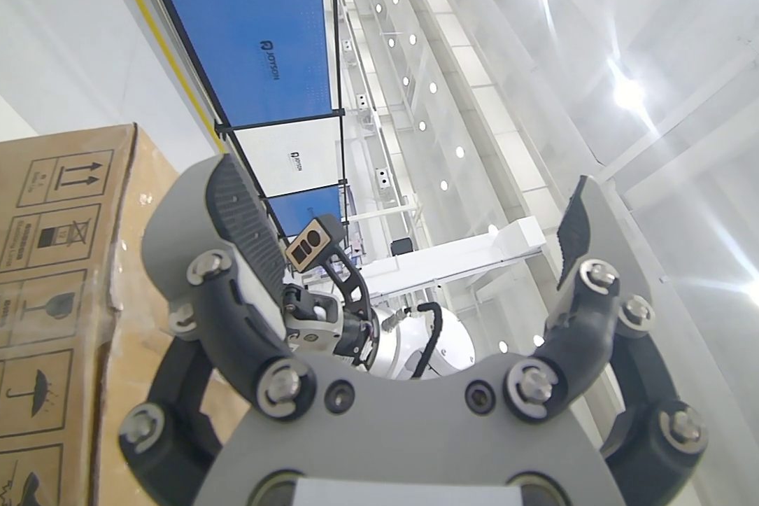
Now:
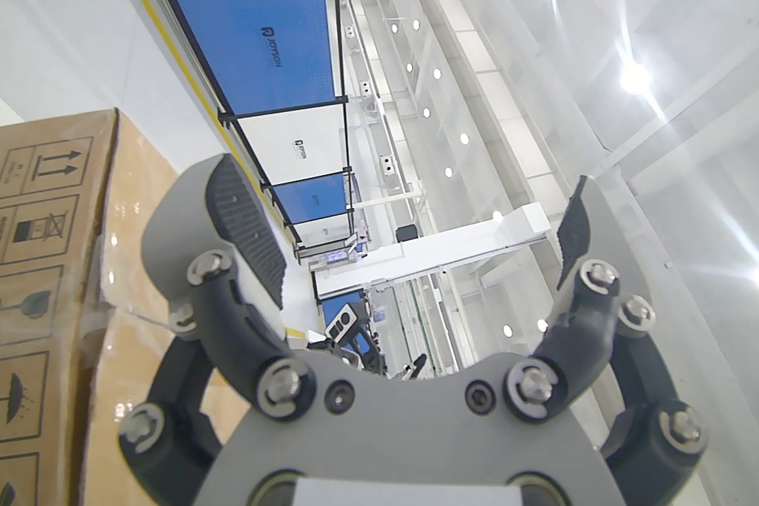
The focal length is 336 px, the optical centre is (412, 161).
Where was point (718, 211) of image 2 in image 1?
[712, 225]
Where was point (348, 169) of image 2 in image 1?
[343, 181]
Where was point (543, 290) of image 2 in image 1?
[539, 304]
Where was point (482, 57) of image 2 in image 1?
[477, 72]
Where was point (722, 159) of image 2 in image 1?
[715, 173]
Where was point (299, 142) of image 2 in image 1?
[295, 154]
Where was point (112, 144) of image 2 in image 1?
[130, 157]
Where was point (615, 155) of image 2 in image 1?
[609, 169]
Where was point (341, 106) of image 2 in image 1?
[337, 118]
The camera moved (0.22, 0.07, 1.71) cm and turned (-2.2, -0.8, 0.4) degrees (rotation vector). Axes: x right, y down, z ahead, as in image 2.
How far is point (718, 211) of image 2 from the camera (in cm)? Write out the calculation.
In image 1: (712, 225)
Lens distortion: too large to triangulate
Depth by eye ≈ 605.3 cm
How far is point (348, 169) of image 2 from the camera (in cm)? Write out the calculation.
In image 1: (343, 181)
Lens distortion: small
Without the rotation = (343, 181) rotated by (2.2, 0.8, -0.4) degrees = (348, 169)
Parallax in x = 348 − 348 = 0 px, too small to triangulate
Depth by eye ≈ 439.9 cm
